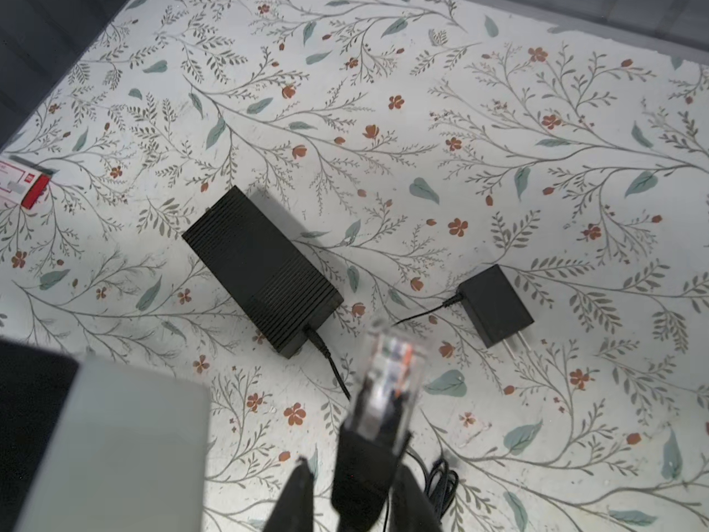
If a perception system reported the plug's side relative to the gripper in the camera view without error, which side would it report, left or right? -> right
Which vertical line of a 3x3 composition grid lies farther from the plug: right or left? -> left
